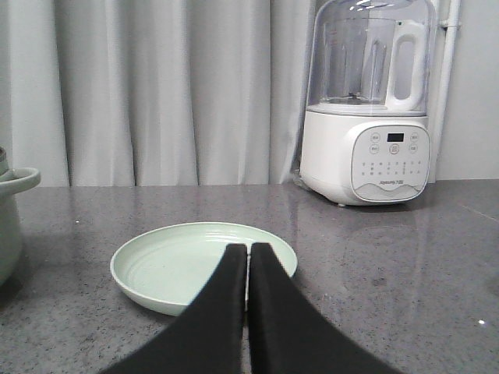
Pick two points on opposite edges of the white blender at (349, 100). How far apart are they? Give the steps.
True size ≈ 22.8 cm
Opposite edges: (307, 99), (426, 104)
Apparent size = sqrt((426 - 307)^2 + (104 - 99)^2) = 119 px
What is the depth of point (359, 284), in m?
0.44
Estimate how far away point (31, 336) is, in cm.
33.2
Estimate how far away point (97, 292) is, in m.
0.40
